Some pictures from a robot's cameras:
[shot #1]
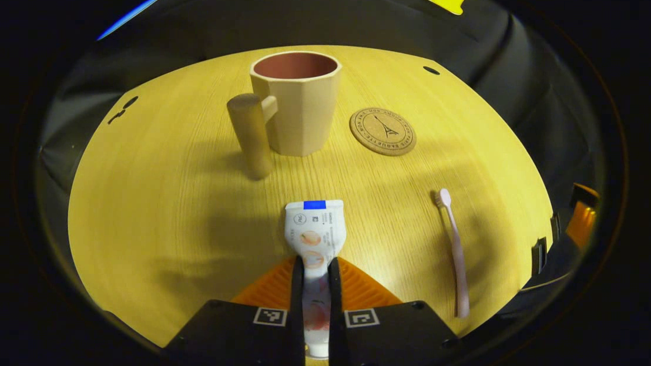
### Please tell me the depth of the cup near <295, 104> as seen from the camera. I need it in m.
0.143 m, roughly.

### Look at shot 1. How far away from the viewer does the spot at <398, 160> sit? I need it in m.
The depth is 0.214 m.

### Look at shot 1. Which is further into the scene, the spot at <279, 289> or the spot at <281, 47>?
The spot at <281, 47> sits farther back.

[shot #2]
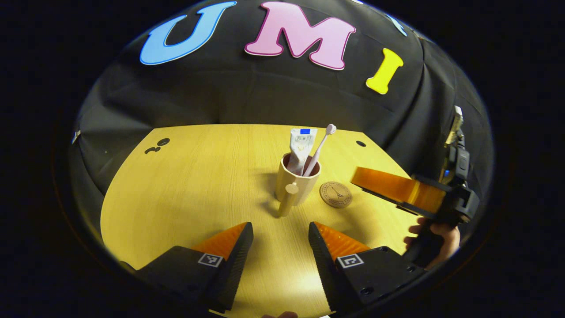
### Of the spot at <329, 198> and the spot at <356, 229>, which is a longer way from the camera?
It would be the spot at <329, 198>.

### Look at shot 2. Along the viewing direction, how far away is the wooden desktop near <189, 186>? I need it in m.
Looks like 0.283 m.

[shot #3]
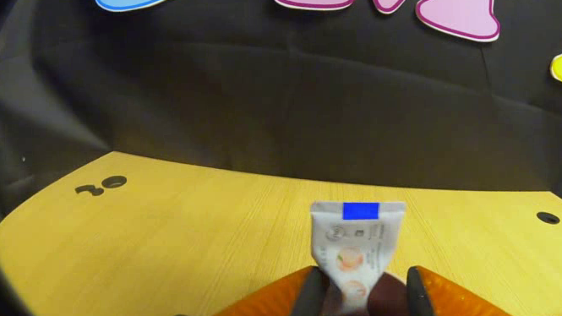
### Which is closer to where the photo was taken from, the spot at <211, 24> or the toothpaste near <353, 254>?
The toothpaste near <353, 254> is in front.

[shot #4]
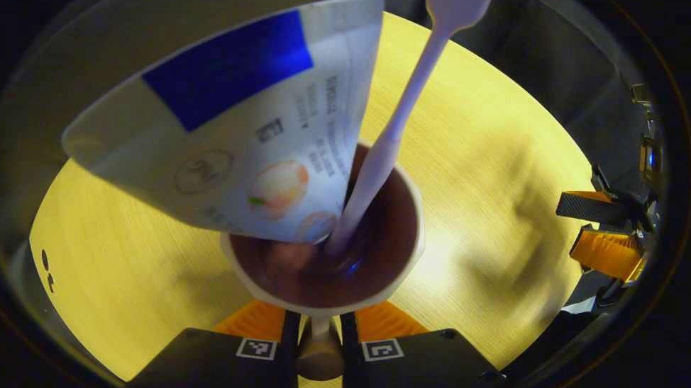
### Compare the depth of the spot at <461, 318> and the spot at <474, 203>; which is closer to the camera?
It looks like the spot at <461, 318> is nearer.

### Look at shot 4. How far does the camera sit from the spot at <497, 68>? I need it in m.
About 0.350 m.

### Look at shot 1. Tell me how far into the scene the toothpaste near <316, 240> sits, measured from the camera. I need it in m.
Roughly 0.131 m.

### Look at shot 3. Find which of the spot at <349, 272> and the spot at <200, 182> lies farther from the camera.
It would be the spot at <200, 182>.

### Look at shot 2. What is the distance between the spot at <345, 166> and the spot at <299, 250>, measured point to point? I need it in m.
About 0.347 m apart.

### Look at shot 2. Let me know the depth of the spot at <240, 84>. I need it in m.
Maybe 0.394 m.

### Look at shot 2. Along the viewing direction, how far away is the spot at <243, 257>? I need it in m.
It's 0.093 m away.

